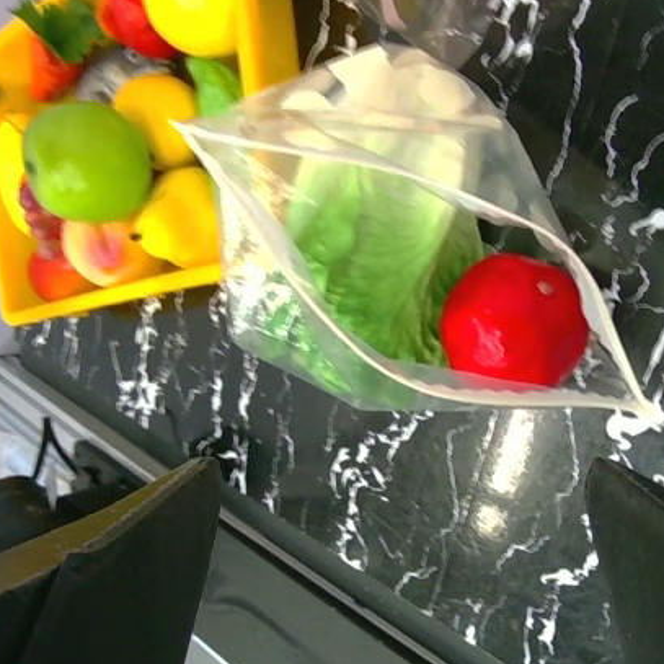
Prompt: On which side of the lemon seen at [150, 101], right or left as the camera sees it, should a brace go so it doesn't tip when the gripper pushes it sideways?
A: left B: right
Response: A

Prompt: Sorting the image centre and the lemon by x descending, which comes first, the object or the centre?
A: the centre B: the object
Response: A

